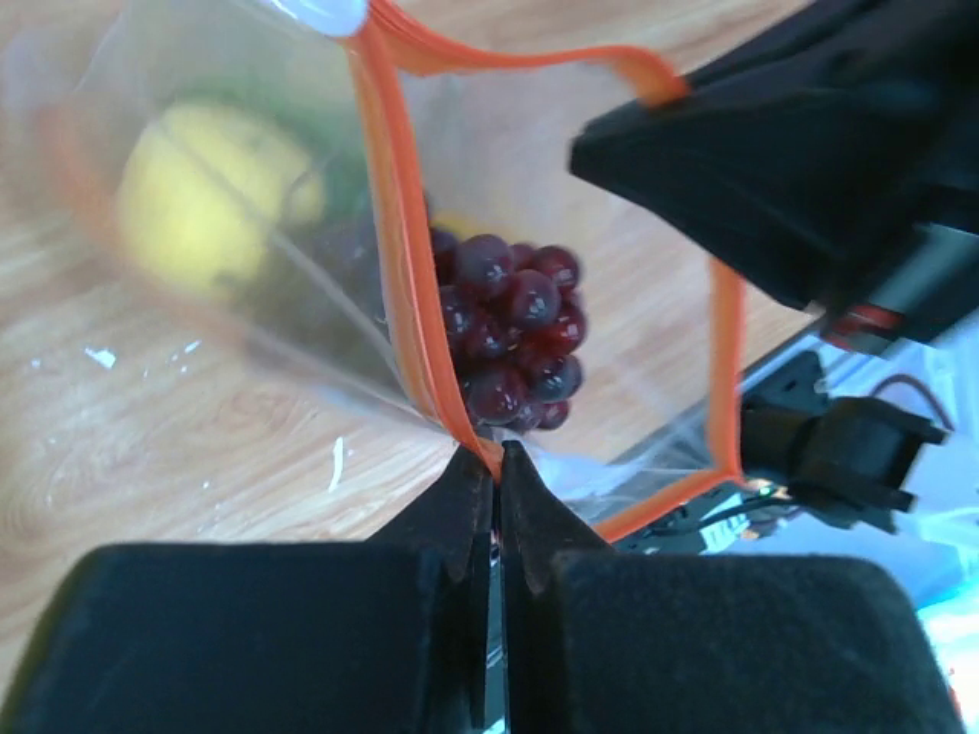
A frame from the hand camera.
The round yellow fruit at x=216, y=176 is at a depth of 31.5 centimeters.
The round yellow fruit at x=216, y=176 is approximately 10.4 centimeters in width.
